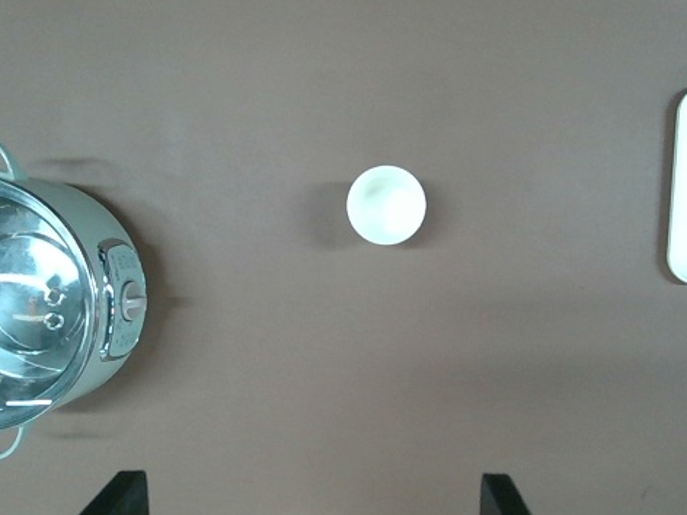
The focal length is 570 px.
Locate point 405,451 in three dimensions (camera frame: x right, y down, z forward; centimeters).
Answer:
(7.3, 22.8, 64.9)

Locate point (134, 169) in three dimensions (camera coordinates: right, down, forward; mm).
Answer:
(-236, -99, 646)

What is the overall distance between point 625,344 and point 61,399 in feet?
1.98

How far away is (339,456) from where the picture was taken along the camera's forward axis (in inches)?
25.64

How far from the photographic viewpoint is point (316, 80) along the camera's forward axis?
639mm

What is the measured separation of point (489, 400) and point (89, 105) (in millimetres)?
567

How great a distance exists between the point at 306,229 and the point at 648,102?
407mm

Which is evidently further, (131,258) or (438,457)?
(438,457)

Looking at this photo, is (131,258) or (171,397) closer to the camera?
(131,258)

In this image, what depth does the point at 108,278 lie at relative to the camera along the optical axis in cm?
53.8

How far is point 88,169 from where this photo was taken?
25.49 inches

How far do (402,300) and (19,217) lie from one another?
1.363 ft

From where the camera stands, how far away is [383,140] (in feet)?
2.10

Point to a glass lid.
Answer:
(3, 313)

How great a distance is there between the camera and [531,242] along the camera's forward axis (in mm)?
639

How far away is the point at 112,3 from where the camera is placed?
0.64 metres

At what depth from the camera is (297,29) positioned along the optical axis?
638 mm
